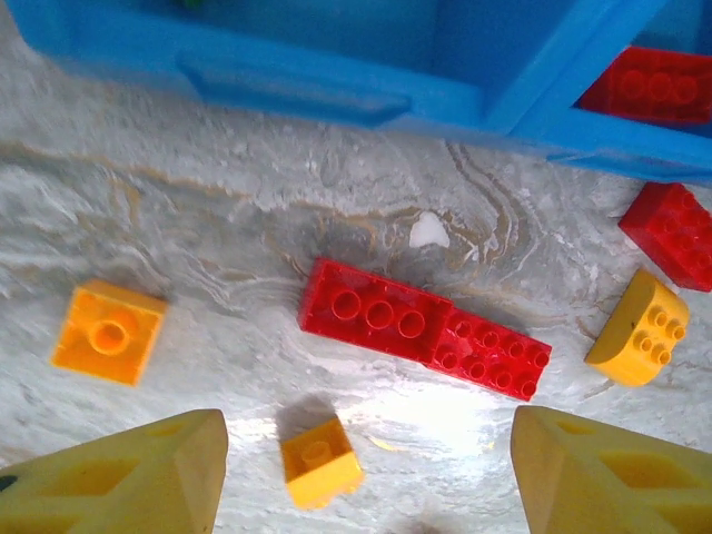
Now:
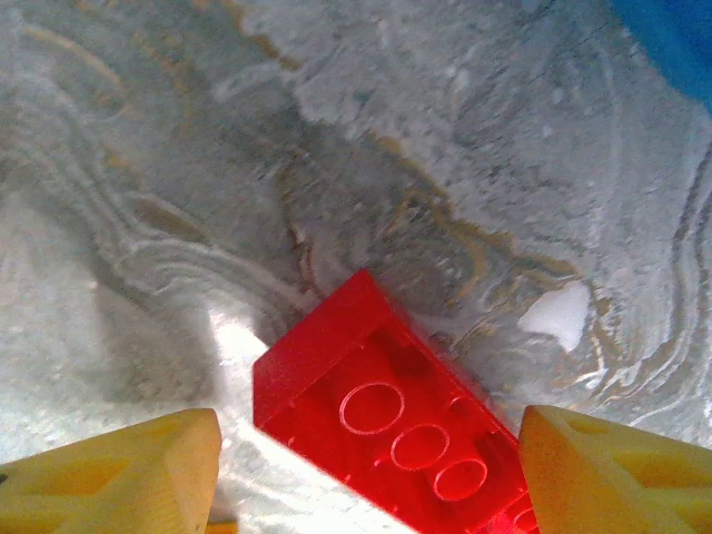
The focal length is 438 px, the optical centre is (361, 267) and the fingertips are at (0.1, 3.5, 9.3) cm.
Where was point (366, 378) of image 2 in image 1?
[337, 292]
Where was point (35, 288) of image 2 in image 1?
[199, 329]
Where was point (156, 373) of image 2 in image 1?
[260, 346]
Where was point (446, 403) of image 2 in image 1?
[383, 290]
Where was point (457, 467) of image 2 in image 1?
[406, 319]
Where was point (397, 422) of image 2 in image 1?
[361, 307]
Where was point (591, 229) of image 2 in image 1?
[412, 187]
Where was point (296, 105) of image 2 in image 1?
[258, 208]
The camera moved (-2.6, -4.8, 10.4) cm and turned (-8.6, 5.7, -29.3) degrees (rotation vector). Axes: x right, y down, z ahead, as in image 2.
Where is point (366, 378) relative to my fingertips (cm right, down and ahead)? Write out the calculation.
Match in image 1: (337, 292)
Lens distortion: small
Corrected for the turn = (337, 292) rotated by (8.6, -5.7, 29.3) degrees = (302, 203)
Parallax in y = 203 - 378 = -175 px
Pixels from centre = 203 - 267 = -64 px
Depth = (focal length × move down - pixels from centre × move ahead) / parallax = (438 × (-4.8) - (-64) × 10.4) / (-175) = (-2102.4 - (-665.6)) / (-175) = -1436.8 / (-175) = 8.2 cm
Right of the camera = (x - centre x) × depth / focal length = (366 - 361) × 8.2 / 438 = 0.1 cm
Down from the camera = (y - centre y) × depth / focal length = (378 - 267) × 8.2 / 438 = 2.1 cm
Offset = (right, down, depth) - fingertips = (0.1, 2.1, 8.2) - (0.1, 3.5, 9.3) = (0.0, -1.4, -1.1) cm
Between the fingers? maybe
